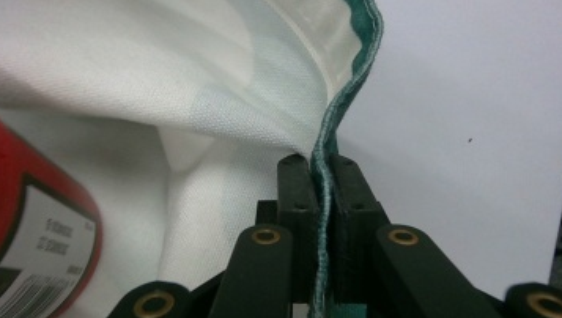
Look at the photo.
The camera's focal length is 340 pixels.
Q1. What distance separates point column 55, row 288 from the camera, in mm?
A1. 104 millimetres

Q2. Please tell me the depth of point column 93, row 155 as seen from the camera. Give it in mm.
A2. 143 millimetres

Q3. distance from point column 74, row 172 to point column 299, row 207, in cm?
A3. 11 centimetres

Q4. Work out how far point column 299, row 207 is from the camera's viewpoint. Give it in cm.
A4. 8 centimetres

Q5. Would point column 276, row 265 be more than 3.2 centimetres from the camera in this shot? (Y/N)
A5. Y

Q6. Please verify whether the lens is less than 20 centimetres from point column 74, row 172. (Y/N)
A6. Y

